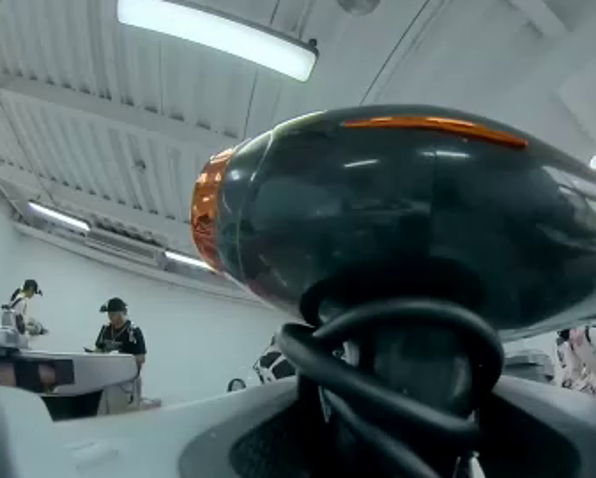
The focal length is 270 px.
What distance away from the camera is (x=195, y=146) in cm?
223.1

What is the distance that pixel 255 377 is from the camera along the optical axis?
183.8cm

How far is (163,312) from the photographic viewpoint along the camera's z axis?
4281 millimetres

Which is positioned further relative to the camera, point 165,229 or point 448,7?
point 165,229

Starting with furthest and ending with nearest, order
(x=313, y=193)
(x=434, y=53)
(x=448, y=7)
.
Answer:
(x=434, y=53) > (x=448, y=7) > (x=313, y=193)

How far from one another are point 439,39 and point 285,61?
87.4cm

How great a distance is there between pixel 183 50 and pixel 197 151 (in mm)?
803

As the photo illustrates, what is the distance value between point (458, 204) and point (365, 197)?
0.025 m

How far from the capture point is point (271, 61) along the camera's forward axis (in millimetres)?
1306

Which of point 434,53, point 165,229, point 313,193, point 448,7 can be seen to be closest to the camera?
point 313,193

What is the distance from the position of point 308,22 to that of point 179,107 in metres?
1.220

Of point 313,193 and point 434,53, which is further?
point 434,53

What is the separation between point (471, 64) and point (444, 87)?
229 millimetres

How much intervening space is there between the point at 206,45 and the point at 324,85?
2.486ft

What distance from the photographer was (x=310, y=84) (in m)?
1.679

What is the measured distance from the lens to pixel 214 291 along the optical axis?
182.78 inches

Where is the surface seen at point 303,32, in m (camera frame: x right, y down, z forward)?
(-0.055, -1.196, 1.399)

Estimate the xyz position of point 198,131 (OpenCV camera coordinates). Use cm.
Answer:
(-84.5, -85.5, 222.7)

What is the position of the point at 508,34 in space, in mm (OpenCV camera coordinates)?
(1063, -1216, 970)

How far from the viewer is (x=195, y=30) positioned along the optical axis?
4.092 ft

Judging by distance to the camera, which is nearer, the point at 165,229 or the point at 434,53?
the point at 434,53

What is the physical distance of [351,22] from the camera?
1.268 meters

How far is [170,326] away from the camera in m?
4.196
